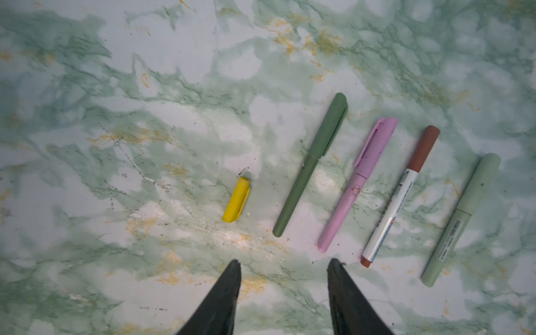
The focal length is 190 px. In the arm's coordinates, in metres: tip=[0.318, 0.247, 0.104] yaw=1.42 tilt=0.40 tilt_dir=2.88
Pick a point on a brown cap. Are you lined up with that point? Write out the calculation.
Brown cap: at (424, 147)
Spot straight below the gripper: (277, 210)
Error right in the image ≈ 0.136 m
Error up in the image ≈ 0.057 m
Image right, in the arm's axes = (cos(yaw), sin(yaw)) = (cos(1.42), sin(1.42)) = (0.150, 0.989)
Image up, in the arm's axes = (-sin(yaw), cos(yaw)) = (-0.989, 0.150)
Move = error right × image right + error up × image up = 0.136 × (0.150, 0.989) + 0.057 × (-0.989, 0.150) = (-0.036, 0.143) m
New position = tip + move = (0.318, 0.247) + (-0.036, 0.143) = (0.282, 0.390) m
Length of the move = √((-0.036)² + 0.143²) = 0.147 m
Lined up (within 0.02 m)? 0.147 ≥ 0.02, so no
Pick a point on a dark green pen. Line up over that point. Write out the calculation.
Dark green pen: at (310, 165)
Spot straight below the gripper: (277, 210)
Error right in the image ≈ 0.030 m
Error up in the image ≈ 0.043 m
Image right, in the arm's axes = (cos(yaw), sin(yaw)) = (cos(1.42), sin(1.42)) = (0.150, 0.989)
Image up, in the arm's axes = (-sin(yaw), cos(yaw)) = (-0.989, 0.150)
Move = error right × image right + error up × image up = 0.030 × (0.150, 0.989) + 0.043 × (-0.989, 0.150) = (-0.038, 0.036) m
New position = tip + move = (0.318, 0.247) + (-0.038, 0.036) = (0.280, 0.283) m
Length of the move = √((-0.038)² + 0.036²) = 0.052 m
Already lined up (within 0.02 m)? 0.052 ≥ 0.02, so no
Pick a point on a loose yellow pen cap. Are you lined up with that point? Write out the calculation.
Loose yellow pen cap: at (236, 200)
Spot straight below the gripper: (277, 210)
Error right in the image ≈ -0.038 m
Error up in the image ≈ 0.013 m
Image right, in the arm's axes = (cos(yaw), sin(yaw)) = (cos(1.42), sin(1.42)) = (0.150, 0.989)
Image up, in the arm's axes = (-sin(yaw), cos(yaw)) = (-0.989, 0.150)
Move = error right × image right + error up × image up = -0.038 × (0.150, 0.989) + 0.013 × (-0.989, 0.150) = (-0.019, -0.036) m
New position = tip + move = (0.318, 0.247) + (-0.019, -0.036) = (0.299, 0.211) m
Length of the move = √((-0.019)² + (-0.036)²) = 0.041 m
Lined up (within 0.02 m)? 0.041 ≥ 0.02, so no
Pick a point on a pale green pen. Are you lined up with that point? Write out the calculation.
Pale green pen: at (461, 220)
Spot straight below the gripper: (277, 210)
Error right in the image ≈ 0.178 m
Error up in the image ≈ -0.010 m
Image right, in the arm's axes = (cos(yaw), sin(yaw)) = (cos(1.42), sin(1.42)) = (0.150, 0.989)
Image up, in the arm's axes = (-sin(yaw), cos(yaw)) = (-0.989, 0.150)
Move = error right × image right + error up × image up = 0.178 × (0.150, 0.989) + (-0.010) × (-0.989, 0.150) = (0.037, 0.175) m
New position = tip + move = (0.318, 0.247) + (0.037, 0.175) = (0.355, 0.422) m
Length of the move = √(0.037² + 0.175²) = 0.179 m
Lined up (within 0.02 m)? 0.179 ≥ 0.02, so no
